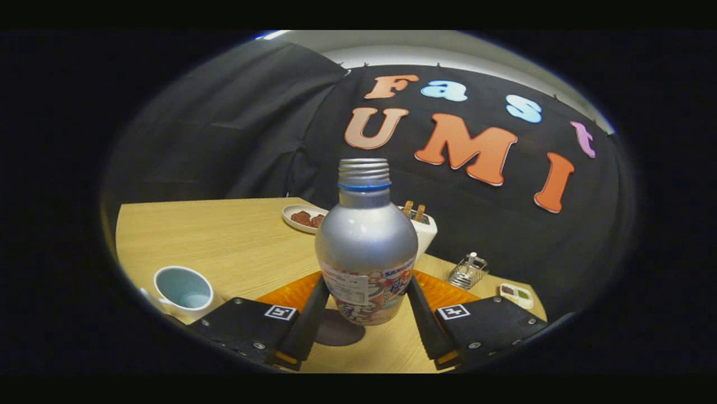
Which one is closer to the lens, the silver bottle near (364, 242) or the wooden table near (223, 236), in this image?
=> The silver bottle is in front.
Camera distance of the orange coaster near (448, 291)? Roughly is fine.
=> 10 cm from the camera.
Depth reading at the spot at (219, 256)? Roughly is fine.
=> Maybe 25 cm.
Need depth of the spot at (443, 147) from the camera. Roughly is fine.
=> 64 cm.
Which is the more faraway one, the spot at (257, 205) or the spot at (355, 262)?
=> The more distant is the spot at (257, 205).
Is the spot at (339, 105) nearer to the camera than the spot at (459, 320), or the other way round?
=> The spot at (459, 320) is nearer.
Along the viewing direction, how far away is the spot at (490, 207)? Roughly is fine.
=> Maybe 58 cm.
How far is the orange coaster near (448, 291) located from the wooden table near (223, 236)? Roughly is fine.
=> Approximately 42 cm.
